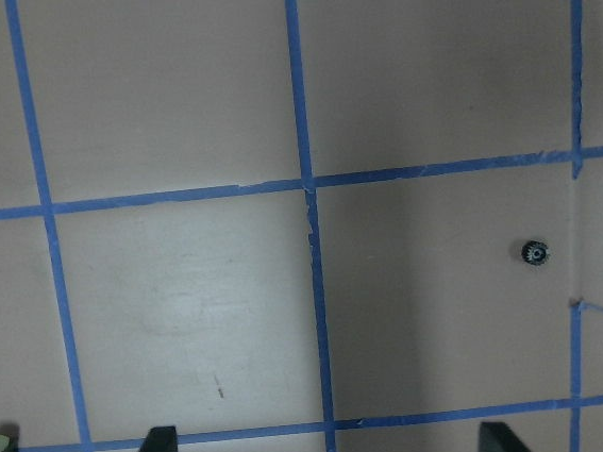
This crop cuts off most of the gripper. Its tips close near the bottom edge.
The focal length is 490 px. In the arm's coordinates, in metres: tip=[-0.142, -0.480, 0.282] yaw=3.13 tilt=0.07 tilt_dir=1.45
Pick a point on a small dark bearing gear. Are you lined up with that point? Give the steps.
Small dark bearing gear: pixel (535, 252)
Spot straight below the gripper: (303, 263)
Offset right in the picture: about 0.210 m
Offset up in the picture: about 0.008 m
Picture right, in the arm's axes = (cos(yaw), sin(yaw)) = (cos(3.13), sin(3.13)) = (-1.000, 0.012)
Picture up, in the arm's axes = (-sin(yaw), cos(yaw)) = (-0.012, -1.000)
Move = offset right * picture right + offset up * picture up = 0.210 * (-1.000, 0.012) + 0.008 * (-0.012, -1.000) = (-0.210, -0.005) m
Target = tip + move = (-0.142, -0.480) + (-0.210, -0.005) = (-0.352, -0.485) m
Length of the move = sqrt((-0.210)^2 + (-0.005)^2) = 0.210 m
Lined up (within 0.02 m)? 0.210 >= 0.02, so no
